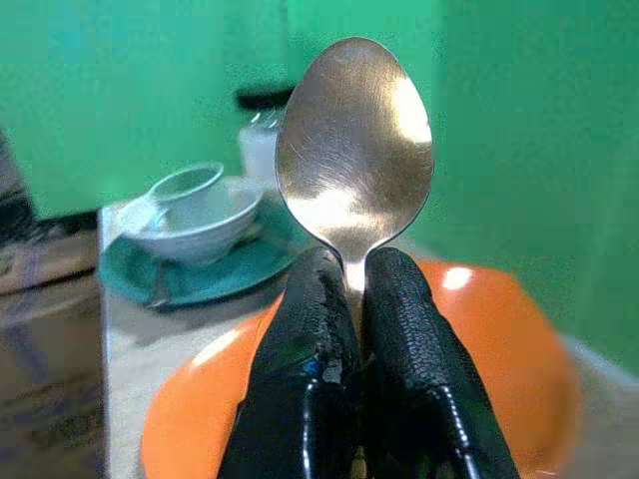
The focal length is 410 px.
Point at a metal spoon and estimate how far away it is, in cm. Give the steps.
Location: (353, 150)
Endpoints: (276, 152), (417, 215)
Size in the image = sqrt((417 - 276)^2 + (215 - 152)^2) = 154 px
Real size ≈ 4.4 cm
Distance = focal length * real size / size in the image = 410 * 4.4 / 154 = 11.7 cm
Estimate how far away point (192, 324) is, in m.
0.36
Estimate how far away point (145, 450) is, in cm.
24.1
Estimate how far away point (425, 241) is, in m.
0.42
